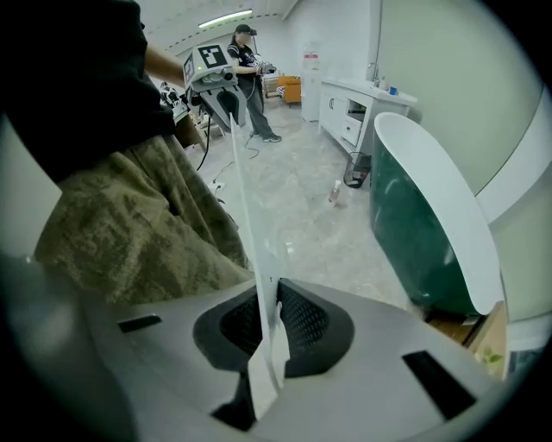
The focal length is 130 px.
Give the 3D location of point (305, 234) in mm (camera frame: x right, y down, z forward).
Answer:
(227, 143, 1009)

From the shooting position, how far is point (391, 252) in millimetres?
741

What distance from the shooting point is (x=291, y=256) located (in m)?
0.938

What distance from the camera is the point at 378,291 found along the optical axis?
27.98 inches

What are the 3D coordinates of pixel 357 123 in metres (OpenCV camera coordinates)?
(0.718, -0.823, 0.914)

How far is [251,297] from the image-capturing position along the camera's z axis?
0.262ft

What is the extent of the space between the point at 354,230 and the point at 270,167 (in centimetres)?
109.5

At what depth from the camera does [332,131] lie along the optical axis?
4.455 feet

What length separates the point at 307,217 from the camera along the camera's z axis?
1.077 metres

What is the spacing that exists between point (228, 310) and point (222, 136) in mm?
2669

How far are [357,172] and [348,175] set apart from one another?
91mm

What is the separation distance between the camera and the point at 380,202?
2.355 ft

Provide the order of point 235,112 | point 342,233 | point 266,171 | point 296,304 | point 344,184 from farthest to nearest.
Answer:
point 266,171 → point 344,184 → point 342,233 → point 235,112 → point 296,304

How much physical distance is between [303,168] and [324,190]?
37.4 cm

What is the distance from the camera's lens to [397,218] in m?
0.606

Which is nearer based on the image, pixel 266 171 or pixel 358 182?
pixel 358 182

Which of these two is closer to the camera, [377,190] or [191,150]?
[377,190]
